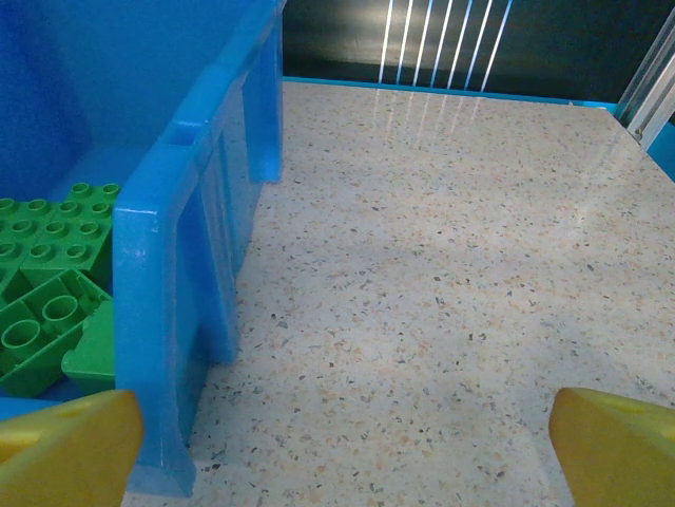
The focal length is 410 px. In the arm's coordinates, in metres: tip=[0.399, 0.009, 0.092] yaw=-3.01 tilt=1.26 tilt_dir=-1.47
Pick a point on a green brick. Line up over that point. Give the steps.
Green brick: pixel (40, 324)
Going straight down, the gripper lands: below the picture
Offset right in the picture ~ -0.125 m
Offset up in the picture ~ 0.063 m
Picture right, in the arm's axes = (cos(yaw), sin(yaw)) = (cos(-3.01), sin(-3.01)) = (-0.991, -0.131)
Picture up, in the arm's axes = (-sin(yaw), cos(yaw)) = (0.131, -0.991)
Move = offset right * picture right + offset up * picture up = -0.125 * (-0.991, -0.131) + 0.063 * (0.131, -0.991) = (0.132, -0.046) m
Goal = tip + move = (0.399, 0.009) + (0.132, -0.046) = (0.531, -0.037) m
Length of the move = sqrt(0.132**2 + (-0.046)**2) = 0.140 m
Already lined up (within 0.02 m)? 0.140 >= 0.02, so no
